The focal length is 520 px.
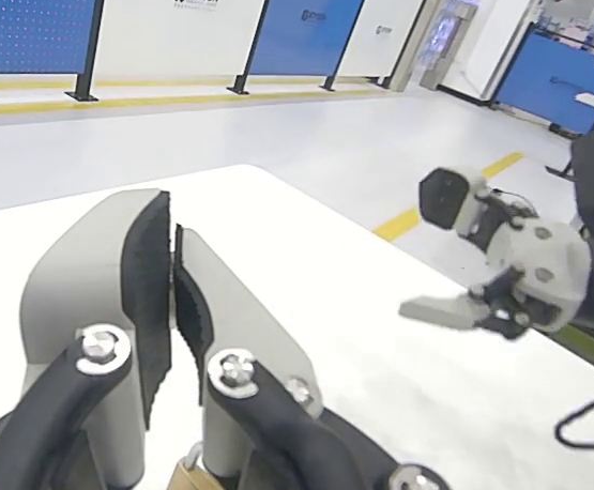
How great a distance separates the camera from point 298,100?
12.975ft

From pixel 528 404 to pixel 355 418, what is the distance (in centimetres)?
21.2

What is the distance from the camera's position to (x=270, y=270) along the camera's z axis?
0.599m

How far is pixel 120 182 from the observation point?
6.352 feet

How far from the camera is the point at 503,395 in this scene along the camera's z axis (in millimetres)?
562

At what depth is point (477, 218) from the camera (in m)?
0.436

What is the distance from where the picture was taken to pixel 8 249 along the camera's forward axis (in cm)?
44.8

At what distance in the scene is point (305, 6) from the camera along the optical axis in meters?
3.922

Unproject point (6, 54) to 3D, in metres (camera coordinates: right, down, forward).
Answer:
(-1.317, -0.887, 2.122)

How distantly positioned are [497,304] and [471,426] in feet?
0.535

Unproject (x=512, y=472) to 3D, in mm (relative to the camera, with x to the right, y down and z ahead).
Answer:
(180, 192, 470)

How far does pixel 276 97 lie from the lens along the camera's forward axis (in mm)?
3766

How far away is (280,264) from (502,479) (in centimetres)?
30.1

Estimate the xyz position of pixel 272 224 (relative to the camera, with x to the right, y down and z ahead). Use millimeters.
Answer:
(-34, -28, 698)

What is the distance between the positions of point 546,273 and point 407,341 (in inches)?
8.47

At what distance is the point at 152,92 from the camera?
9.658ft

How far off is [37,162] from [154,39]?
137.0 centimetres
